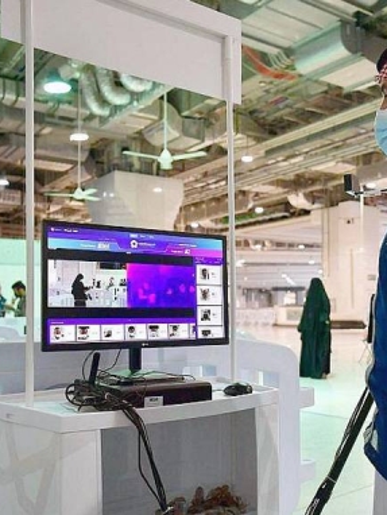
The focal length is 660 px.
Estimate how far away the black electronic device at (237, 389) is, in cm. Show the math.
Edge pixels: (222, 391), (252, 386)
Physical span ≈ 8.1 cm
Apparent span = √((252 − 222)² + (391 − 386)²) = 30 px
Depth = focal length × physical span ÷ apparent span = 660 × 8.1 ÷ 30 = 178.2 cm
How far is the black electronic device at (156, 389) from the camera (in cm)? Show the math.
Edge pixels: (122, 396), (212, 388)
Physical span ≈ 21.4 cm
Apparent span = √((212 − 122)² + (396 − 388)²) = 90 px
Depth = focal length × physical span ÷ apparent span = 660 × 21.4 ÷ 90 = 156.9 cm
